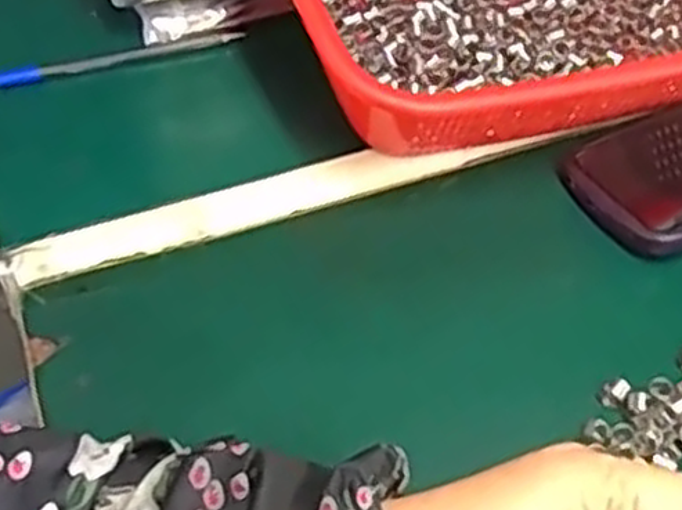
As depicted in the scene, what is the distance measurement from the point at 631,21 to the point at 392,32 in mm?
134

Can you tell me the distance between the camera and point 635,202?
488 mm

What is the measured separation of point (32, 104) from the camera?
56.3 cm

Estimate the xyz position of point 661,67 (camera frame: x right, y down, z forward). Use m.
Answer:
(0.150, -0.088, 0.455)

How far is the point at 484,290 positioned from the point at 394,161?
8.8cm

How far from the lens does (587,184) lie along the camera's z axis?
0.477 metres

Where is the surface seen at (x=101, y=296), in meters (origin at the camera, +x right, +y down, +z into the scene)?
(-0.106, 0.018, 0.444)

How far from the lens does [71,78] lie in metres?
0.571

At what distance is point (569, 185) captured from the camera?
48.0 centimetres

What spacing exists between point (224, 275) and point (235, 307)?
19mm

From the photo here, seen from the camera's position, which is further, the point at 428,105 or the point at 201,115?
the point at 201,115

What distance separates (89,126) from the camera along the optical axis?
1.903 ft

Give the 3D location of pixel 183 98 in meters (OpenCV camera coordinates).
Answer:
(-0.101, -0.100, 0.634)

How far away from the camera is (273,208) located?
481 mm

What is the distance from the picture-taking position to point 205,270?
1.504ft

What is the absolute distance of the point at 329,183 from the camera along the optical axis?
49.2 centimetres

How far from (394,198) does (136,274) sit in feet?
0.426

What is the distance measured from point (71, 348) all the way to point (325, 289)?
11.4 centimetres

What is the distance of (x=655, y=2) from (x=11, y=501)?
425 millimetres
